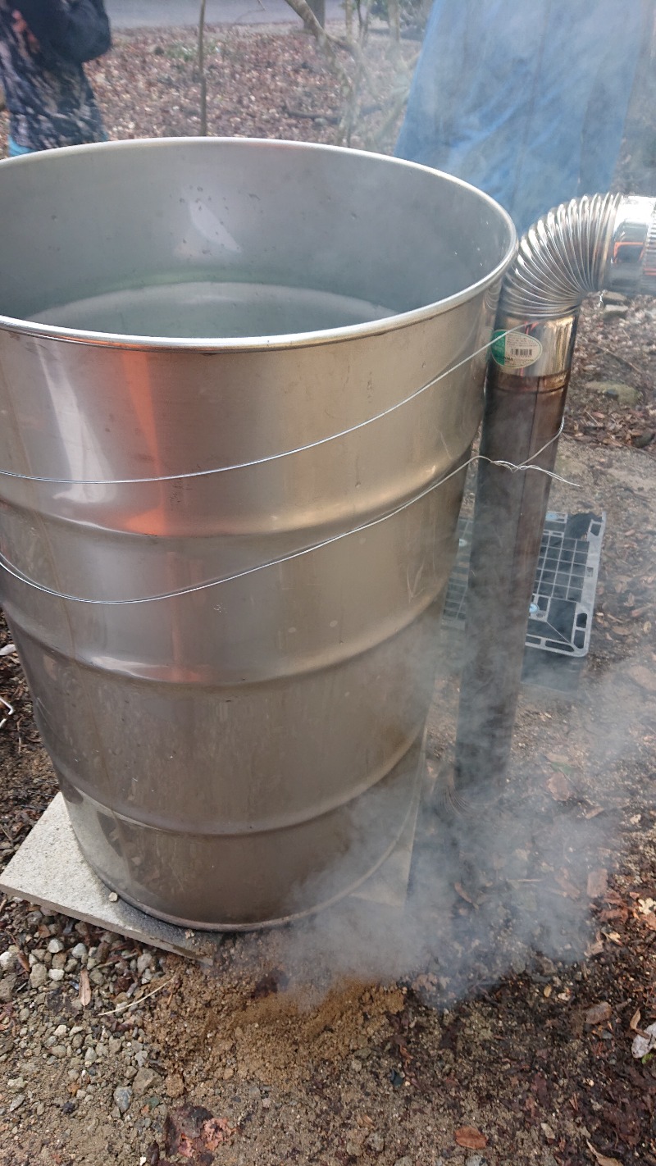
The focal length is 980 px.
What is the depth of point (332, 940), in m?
1.410
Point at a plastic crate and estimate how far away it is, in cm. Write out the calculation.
Position in the image: (550, 582)
Edges: (444, 607), (598, 571)
Size in the image = √((598 - 444)² + (607 - 571)²) = 158 px
True size ≈ 30.0 cm
Depth = focal length · true size / size in the image = 980 · 30.0 / 158 = 186.1 cm
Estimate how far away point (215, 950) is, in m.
1.388
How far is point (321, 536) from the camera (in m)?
1.041
